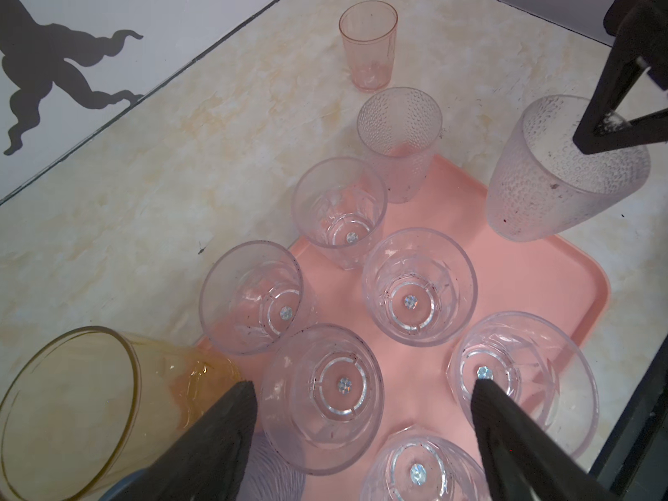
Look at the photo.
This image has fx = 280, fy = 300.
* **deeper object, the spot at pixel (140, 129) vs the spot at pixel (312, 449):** the spot at pixel (140, 129)
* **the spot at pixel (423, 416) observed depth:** 9.9 inches
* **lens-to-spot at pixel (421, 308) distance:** 11.1 inches
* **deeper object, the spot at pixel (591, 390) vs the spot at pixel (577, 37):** the spot at pixel (577, 37)
